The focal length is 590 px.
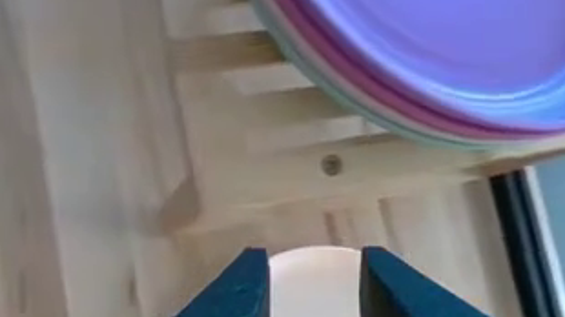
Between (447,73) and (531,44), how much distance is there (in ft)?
0.156

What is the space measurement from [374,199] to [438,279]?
0.076 meters

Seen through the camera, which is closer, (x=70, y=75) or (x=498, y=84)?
(x=498, y=84)

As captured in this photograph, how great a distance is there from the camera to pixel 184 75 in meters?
0.236

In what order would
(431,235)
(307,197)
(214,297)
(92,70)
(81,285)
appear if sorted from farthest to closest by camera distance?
(431,235) > (92,70) > (81,285) > (307,197) > (214,297)

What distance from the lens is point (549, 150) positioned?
0.279m

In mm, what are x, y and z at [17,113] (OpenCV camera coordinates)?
(-171, -29, 374)

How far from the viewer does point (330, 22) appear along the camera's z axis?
0.186 metres

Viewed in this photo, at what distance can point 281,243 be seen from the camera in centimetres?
40.9

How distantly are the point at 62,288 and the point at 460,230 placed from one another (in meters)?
0.287

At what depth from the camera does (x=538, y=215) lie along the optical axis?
456 millimetres

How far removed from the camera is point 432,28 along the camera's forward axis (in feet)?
0.725

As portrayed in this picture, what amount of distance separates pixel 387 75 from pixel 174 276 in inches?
9.57

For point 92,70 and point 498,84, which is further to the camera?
point 92,70

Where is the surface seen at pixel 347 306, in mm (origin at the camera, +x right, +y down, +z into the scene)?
(45, 104, 412)

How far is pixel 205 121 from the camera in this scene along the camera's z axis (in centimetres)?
23.4

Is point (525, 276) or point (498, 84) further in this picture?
point (525, 276)

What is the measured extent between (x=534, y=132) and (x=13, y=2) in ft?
1.106

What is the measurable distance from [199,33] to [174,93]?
1.05 inches

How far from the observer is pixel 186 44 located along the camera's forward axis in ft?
0.783

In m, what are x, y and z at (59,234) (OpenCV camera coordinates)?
(-0.142, 0.048, 0.367)

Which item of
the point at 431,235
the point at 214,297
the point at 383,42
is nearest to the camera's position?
the point at 214,297

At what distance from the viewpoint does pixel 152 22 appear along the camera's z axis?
1.357ft
